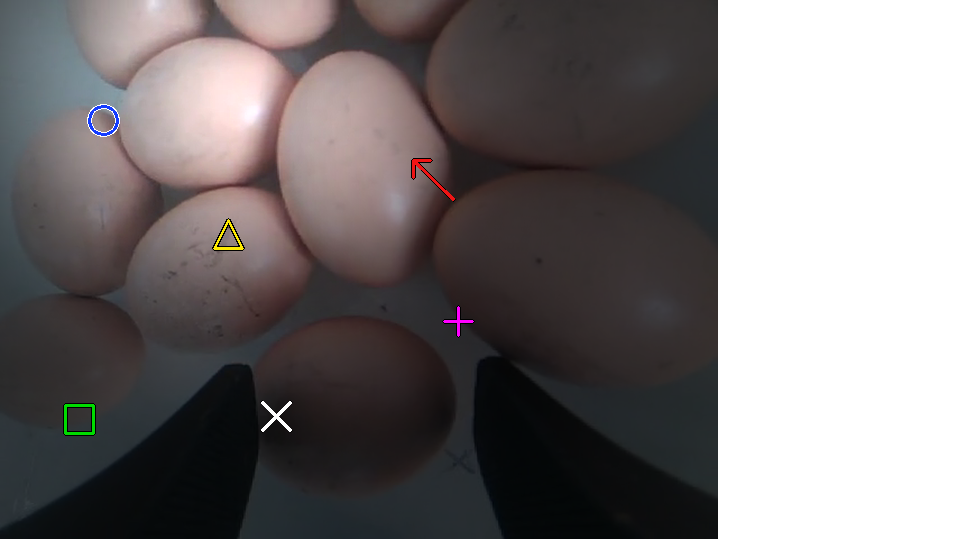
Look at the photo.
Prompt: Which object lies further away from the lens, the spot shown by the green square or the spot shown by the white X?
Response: The spot shown by the green square lies farther out.

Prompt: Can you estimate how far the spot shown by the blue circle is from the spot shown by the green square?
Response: About 0.089 meters, straight-line.

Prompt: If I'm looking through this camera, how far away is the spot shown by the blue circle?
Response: That's 0.161 meters.

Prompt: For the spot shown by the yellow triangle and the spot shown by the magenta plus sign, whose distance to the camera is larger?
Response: The farther one is the spot shown by the magenta plus sign.

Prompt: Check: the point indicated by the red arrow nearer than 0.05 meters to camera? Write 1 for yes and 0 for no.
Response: 0

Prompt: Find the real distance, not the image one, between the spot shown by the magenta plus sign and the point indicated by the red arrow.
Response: Roughly 0.063 meters in a straight line.

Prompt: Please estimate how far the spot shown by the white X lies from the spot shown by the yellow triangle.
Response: Just about 0.043 meters.

